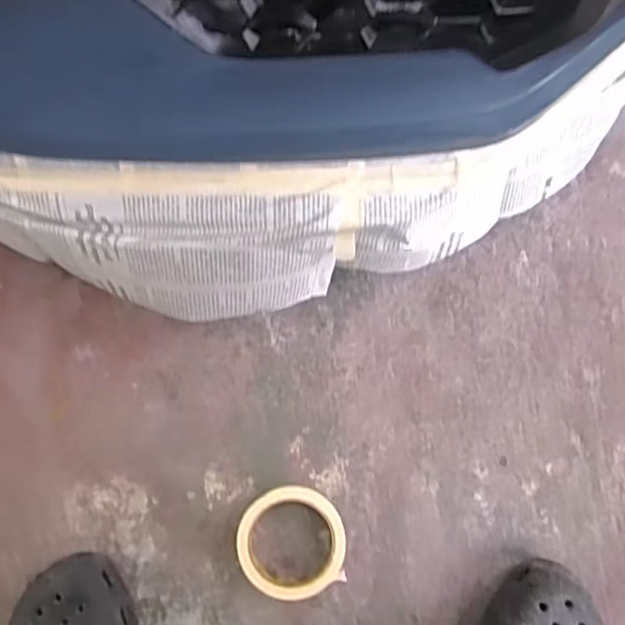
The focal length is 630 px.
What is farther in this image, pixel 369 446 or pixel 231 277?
pixel 369 446

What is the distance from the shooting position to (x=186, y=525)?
622mm

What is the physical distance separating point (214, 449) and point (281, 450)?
0.067 metres

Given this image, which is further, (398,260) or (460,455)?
(460,455)

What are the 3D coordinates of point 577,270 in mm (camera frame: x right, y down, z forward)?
(281, -45, 674)

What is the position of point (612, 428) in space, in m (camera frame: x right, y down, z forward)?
(0.303, 0.116, 0.651)

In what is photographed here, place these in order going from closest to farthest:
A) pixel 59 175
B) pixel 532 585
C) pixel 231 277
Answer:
pixel 59 175 < pixel 231 277 < pixel 532 585

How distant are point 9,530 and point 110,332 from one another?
21.0 cm

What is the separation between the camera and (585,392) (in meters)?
0.656

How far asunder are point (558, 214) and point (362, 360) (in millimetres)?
269

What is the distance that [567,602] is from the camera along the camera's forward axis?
1.893 ft

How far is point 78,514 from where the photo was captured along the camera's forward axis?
24.46 inches

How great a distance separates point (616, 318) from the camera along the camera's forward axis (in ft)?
2.198

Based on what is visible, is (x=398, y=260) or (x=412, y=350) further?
(x=412, y=350)

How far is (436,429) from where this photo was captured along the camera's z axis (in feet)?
2.105

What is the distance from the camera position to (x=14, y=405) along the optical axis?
25.15 inches

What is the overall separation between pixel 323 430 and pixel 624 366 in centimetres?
31.8

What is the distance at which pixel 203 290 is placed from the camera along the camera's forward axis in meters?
0.529

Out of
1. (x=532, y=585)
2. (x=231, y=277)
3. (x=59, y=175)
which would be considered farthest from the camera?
(x=532, y=585)

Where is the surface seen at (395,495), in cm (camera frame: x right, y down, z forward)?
(8.1, 17.8, 63.2)

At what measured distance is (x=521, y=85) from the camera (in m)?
0.432

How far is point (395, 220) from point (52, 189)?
264 mm

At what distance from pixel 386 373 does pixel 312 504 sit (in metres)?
0.147
